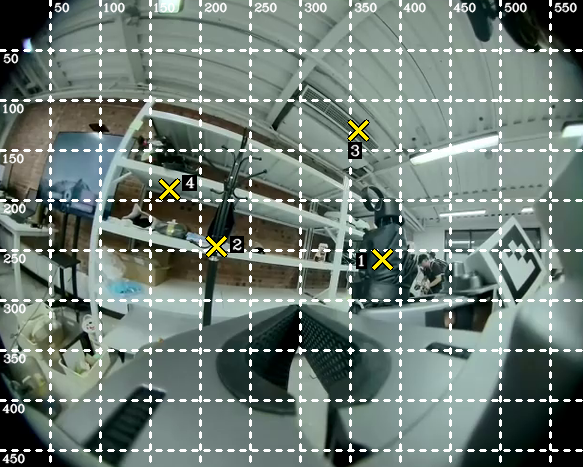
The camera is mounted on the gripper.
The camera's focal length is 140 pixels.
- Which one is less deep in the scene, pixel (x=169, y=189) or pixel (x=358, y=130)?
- pixel (x=169, y=189)
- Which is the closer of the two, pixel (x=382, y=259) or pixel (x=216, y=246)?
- pixel (x=382, y=259)
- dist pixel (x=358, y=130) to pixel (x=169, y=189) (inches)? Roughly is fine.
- approximately 85 inches
